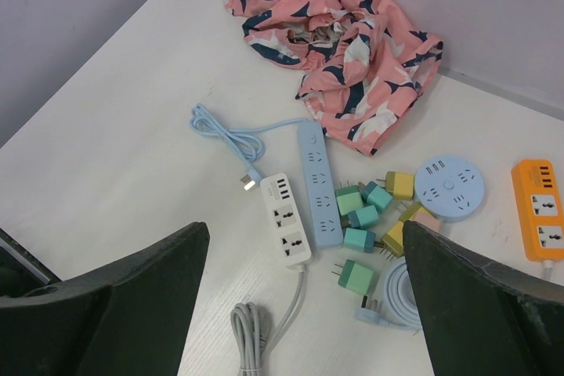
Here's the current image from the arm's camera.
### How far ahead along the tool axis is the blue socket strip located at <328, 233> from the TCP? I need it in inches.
Around 8.0 in.

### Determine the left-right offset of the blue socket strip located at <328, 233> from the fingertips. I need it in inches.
1.4 in to the right.

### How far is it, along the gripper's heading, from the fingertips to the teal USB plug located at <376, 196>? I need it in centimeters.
Around 25.0 cm.

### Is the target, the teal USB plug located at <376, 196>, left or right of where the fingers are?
Right.

